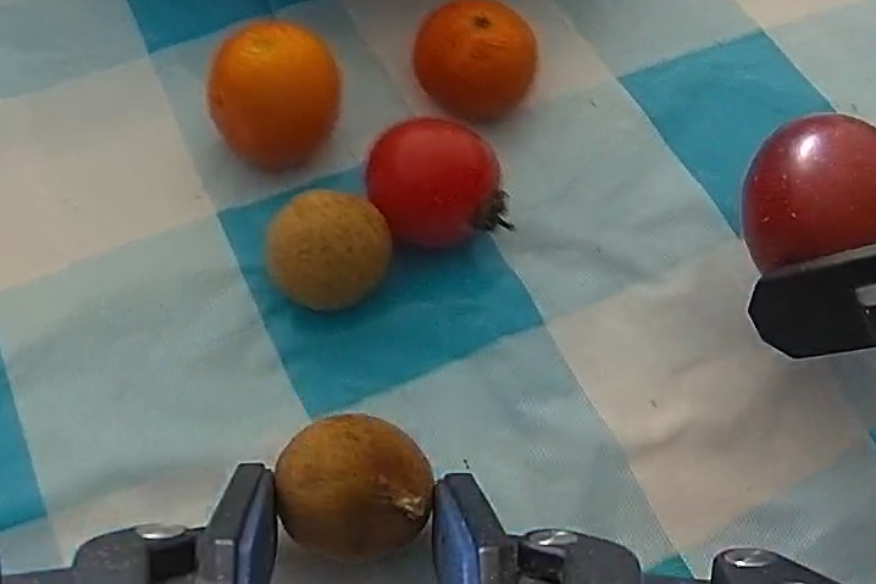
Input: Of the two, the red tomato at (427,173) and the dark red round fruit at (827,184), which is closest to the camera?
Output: The dark red round fruit
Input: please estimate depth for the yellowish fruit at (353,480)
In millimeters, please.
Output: About 143 millimeters
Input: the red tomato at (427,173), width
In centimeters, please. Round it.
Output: About 3 centimeters
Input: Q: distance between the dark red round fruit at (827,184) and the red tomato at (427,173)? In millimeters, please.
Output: About 82 millimeters
